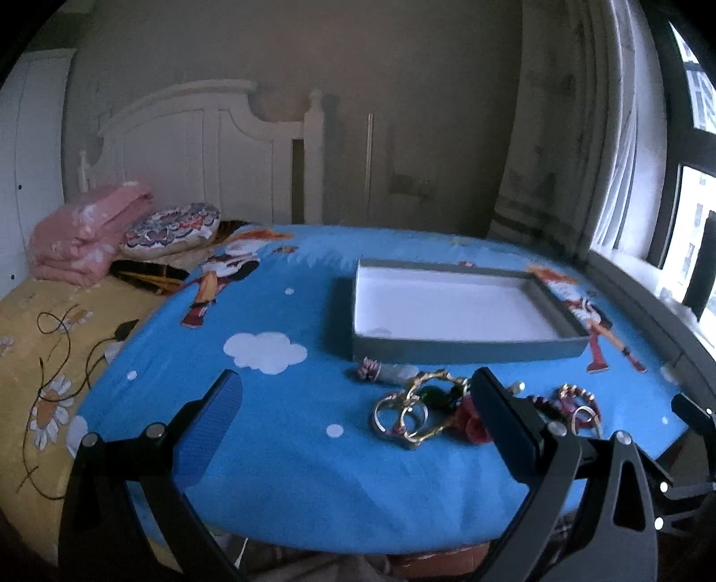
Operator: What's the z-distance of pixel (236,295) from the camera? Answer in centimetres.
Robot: In camera coordinates, pixel (236,295) has a depth of 35.3 centimetres.
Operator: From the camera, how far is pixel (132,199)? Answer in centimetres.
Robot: The z-distance from the camera to pixel (132,199) is 84.7 centimetres.
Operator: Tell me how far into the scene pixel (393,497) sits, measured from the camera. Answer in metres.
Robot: The depth of pixel (393,497) is 0.146 metres.
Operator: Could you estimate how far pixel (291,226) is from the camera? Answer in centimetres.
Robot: Pixel (291,226) is at a depth of 59.7 centimetres.
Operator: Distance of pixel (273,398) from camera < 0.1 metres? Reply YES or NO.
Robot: NO
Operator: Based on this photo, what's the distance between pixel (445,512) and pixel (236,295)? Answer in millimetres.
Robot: The distance separating pixel (445,512) and pixel (236,295) is roughly 345 millimetres.
